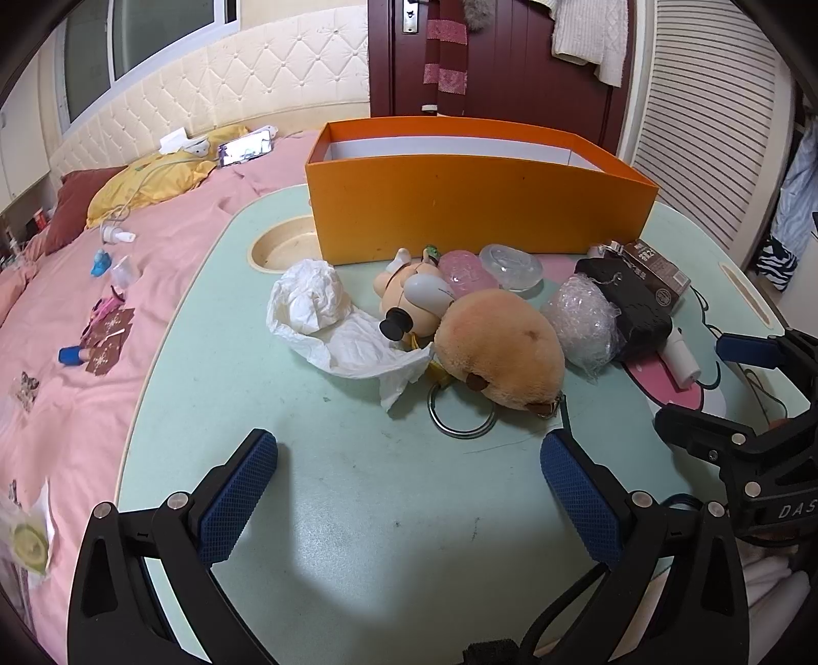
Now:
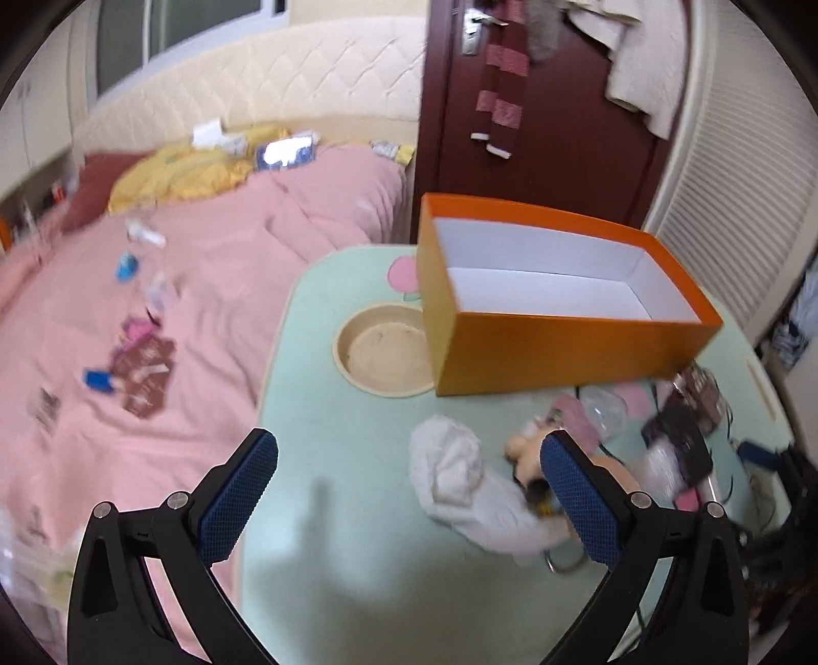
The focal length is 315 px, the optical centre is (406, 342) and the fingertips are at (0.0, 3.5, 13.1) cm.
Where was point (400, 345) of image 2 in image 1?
[312, 245]
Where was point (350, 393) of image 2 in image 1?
[258, 279]
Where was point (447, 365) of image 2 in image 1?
[320, 227]
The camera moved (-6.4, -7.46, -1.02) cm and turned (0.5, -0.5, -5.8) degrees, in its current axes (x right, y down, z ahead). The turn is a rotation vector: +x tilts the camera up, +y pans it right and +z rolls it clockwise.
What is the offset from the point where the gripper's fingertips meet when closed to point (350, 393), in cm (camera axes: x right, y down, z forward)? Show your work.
In image 1: (258, 279)
Lens distortion: too large to triangulate
Depth: about 17.4 cm
Right of the camera = (x - centre x) * depth / focal length = (350 - 406) * 17.4 / 315 = -3.1 cm
Down from the camera = (y - centre y) * depth / focal length = (393 - 342) * 17.4 / 315 = 2.8 cm
Offset = (right, down, depth) - fingertips = (-3.1, 2.8, 17.4) - (0.0, 3.5, 13.1) = (-3.1, -0.7, 4.3) cm
Between the fingers? no
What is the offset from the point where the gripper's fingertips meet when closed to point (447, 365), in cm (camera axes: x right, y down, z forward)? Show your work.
In image 1: (320, 227)
Lens distortion: too large to triangulate
Depth: about 15.6 cm
Right of the camera = (x - centre x) * depth / focal length = (447 - 406) * 15.6 / 315 = 2.0 cm
Down from the camera = (y - centre y) * depth / focal length = (365 - 342) * 15.6 / 315 = 1.1 cm
Offset = (right, down, depth) - fingertips = (2.0, 1.1, 15.6) - (0.0, 3.5, 13.1) = (2.0, -2.4, 2.5) cm
Between the fingers? no
